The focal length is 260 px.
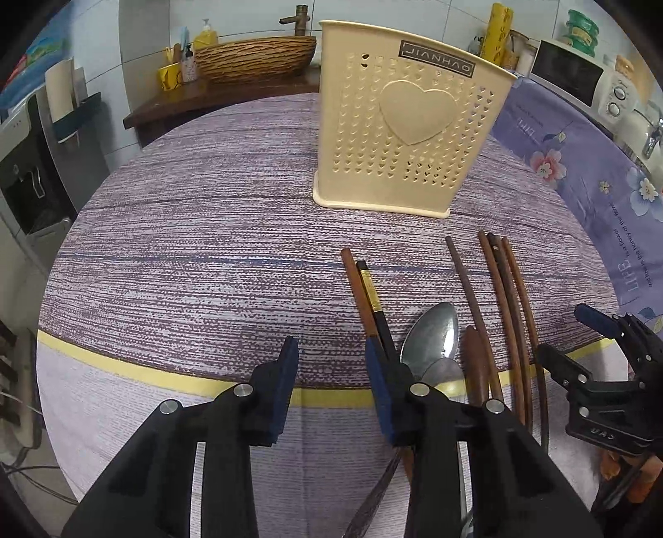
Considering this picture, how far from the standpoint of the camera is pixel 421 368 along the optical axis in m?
0.132

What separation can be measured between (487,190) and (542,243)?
0.324 ft

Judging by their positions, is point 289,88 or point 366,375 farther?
point 289,88

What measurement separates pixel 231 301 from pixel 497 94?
0.776ft

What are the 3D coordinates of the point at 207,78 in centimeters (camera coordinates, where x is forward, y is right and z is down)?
(51.1, -37.0, -59.1)

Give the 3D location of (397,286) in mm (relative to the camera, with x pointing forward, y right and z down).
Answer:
(174, 45, 6)

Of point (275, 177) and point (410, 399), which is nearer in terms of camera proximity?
point (410, 399)

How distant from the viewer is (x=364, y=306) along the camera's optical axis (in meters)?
0.158

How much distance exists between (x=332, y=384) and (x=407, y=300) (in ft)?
0.251

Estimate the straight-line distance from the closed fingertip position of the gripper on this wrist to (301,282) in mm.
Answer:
53

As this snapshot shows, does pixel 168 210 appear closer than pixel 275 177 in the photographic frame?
Yes

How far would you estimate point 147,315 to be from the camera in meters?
0.140

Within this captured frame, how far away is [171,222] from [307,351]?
167mm

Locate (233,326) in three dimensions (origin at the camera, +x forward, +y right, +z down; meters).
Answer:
(0.146, -0.061, 0.030)

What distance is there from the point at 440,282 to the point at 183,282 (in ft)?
0.617

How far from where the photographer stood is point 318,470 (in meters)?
0.103

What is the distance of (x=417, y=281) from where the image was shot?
0.178 meters

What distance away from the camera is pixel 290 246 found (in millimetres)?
185

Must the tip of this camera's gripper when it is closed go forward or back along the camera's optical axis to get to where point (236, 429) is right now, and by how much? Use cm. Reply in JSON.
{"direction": "back", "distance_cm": 7.4}

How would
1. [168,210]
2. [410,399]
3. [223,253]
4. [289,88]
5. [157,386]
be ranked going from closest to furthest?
[410,399]
[157,386]
[223,253]
[168,210]
[289,88]

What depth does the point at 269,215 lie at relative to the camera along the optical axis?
204mm

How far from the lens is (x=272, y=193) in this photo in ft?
0.725

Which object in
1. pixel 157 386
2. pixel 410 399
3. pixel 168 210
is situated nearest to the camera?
pixel 410 399

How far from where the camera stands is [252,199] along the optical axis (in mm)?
213

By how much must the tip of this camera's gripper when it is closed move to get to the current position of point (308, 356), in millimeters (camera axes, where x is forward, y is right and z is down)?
(10, -13, 10)

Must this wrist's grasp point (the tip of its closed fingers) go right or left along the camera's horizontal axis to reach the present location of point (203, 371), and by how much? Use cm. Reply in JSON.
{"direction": "left", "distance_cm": 7.5}

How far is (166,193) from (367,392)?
25.9cm
